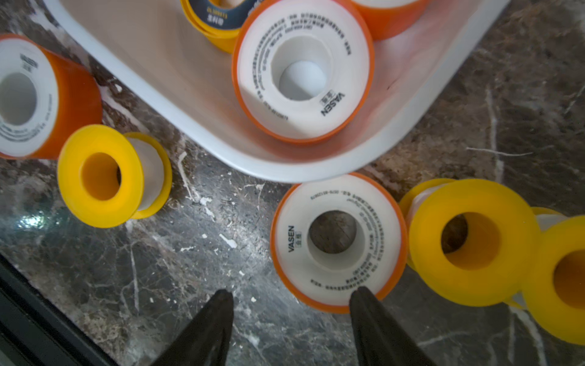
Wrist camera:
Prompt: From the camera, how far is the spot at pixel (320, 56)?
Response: 11.2 centimeters

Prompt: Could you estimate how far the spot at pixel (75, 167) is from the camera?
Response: 12.4 centimeters

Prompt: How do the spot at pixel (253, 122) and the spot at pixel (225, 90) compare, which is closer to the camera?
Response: the spot at pixel (253, 122)

